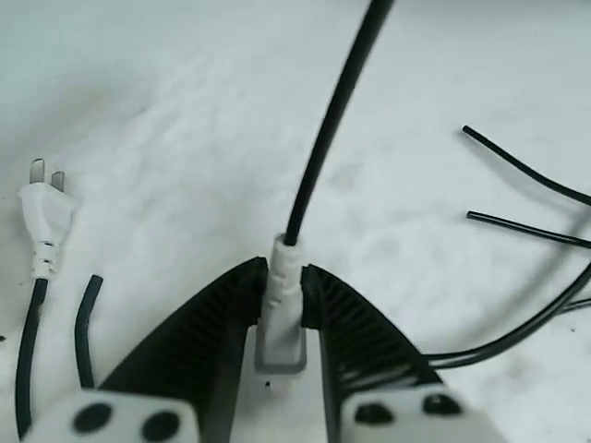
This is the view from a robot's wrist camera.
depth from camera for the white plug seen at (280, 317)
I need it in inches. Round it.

5 inches.

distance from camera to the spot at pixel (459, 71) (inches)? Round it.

10 inches.

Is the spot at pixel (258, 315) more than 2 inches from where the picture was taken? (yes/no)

Yes.

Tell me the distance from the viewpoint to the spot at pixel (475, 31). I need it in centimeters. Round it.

28 centimeters.

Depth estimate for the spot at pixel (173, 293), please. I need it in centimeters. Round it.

17 centimeters.

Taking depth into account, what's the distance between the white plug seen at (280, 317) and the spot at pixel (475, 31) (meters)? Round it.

0.25 meters.

